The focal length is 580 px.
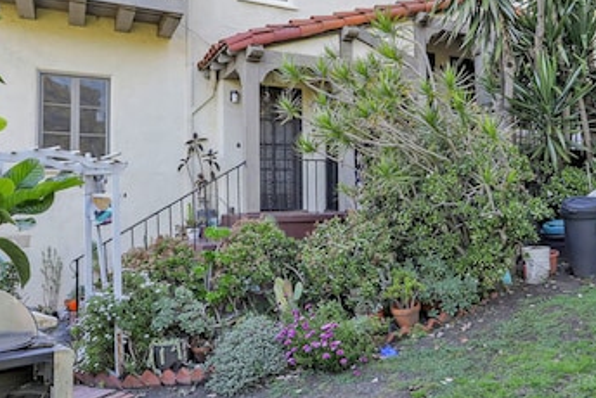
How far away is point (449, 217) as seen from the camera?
682cm

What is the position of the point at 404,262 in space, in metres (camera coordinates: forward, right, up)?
(6.96, 1.30, -0.76)

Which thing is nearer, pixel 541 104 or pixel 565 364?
pixel 565 364

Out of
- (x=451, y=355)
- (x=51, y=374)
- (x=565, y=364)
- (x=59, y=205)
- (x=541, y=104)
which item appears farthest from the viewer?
(x=59, y=205)

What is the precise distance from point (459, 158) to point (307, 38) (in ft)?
12.6

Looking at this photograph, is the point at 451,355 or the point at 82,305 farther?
the point at 82,305

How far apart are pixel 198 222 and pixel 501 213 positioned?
17.0ft

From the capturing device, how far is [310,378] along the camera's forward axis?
574 cm

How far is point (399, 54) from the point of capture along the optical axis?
6.98 meters

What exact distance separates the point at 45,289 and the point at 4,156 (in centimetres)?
464

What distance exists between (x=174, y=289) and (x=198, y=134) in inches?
176

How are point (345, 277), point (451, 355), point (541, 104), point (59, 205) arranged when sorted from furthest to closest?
point (59, 205), point (541, 104), point (345, 277), point (451, 355)

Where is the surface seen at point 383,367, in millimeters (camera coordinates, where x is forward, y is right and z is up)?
(5476, 821, -1549)

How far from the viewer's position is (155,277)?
7.61 m

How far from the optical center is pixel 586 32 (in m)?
8.28

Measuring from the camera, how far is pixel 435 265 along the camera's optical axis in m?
6.69

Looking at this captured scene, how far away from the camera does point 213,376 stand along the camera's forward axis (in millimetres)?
6063

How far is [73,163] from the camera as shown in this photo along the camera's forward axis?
7.18 m

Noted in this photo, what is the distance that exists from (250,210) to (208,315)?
2.79 meters

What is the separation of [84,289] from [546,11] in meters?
7.74

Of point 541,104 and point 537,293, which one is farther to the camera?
point 541,104

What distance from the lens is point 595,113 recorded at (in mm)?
8759

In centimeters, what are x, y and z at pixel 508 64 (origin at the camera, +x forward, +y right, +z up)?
(820, 319, 203)
